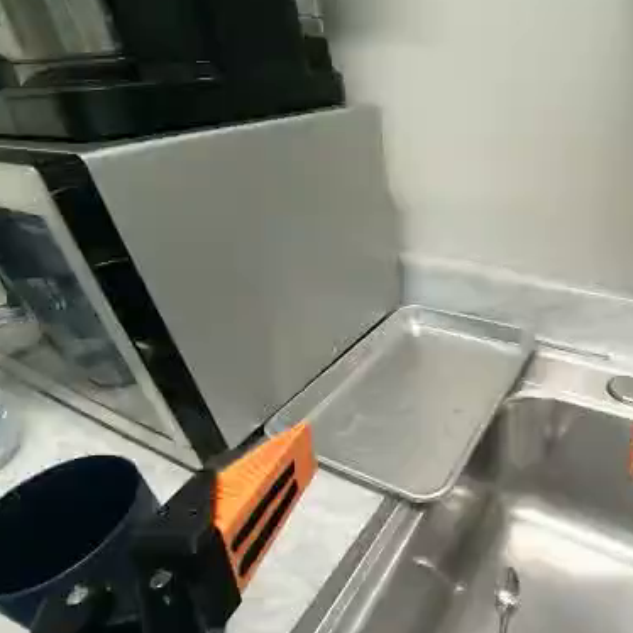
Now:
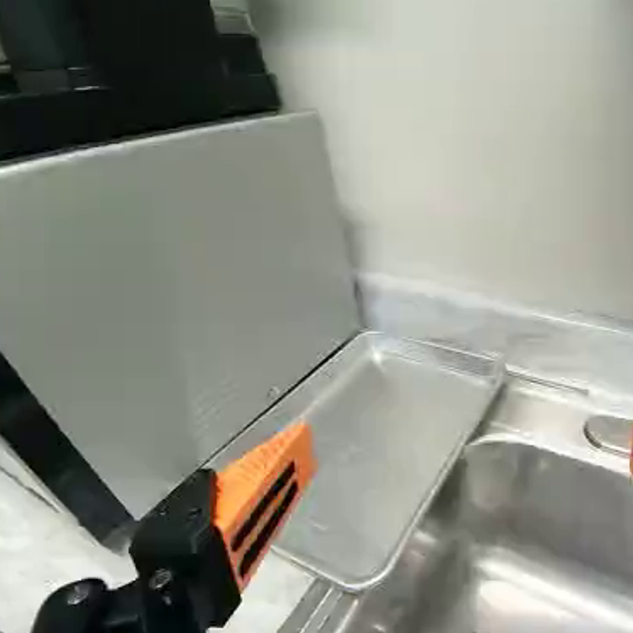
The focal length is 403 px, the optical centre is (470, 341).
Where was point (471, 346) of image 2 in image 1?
[502, 317]
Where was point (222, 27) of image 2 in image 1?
[305, 31]
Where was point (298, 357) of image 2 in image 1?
[352, 324]
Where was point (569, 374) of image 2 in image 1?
[592, 342]
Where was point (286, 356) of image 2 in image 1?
[343, 321]
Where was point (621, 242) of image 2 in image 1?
out of view
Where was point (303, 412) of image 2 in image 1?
[356, 372]
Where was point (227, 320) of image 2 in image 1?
[302, 284]
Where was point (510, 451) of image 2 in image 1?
[542, 405]
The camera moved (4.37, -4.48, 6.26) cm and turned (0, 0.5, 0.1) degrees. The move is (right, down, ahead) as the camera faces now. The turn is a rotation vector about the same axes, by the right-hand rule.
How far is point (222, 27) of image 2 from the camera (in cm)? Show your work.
In image 1: (305, 31)
Lens distortion: too large to triangulate
Depth by eye: about 36.5 cm
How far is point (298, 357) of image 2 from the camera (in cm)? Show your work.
In image 1: (352, 324)
Lens distortion: small
With the camera's turn undone = (352, 324) rotated by (0, -0.5, -0.1) degrees = (348, 324)
Disparity in x = 348 - 298 = 50 px
Pixels from centre = 348 - 470 = -122 px
Depth = (focal length * move right - pixels from centre * move ahead) / disparity = (403 * 4.37 - (-122) * 6.26) / 50 = (1761.11 - (-763.72)) / 50 = 2524.83 / 50 = 50.5 cm
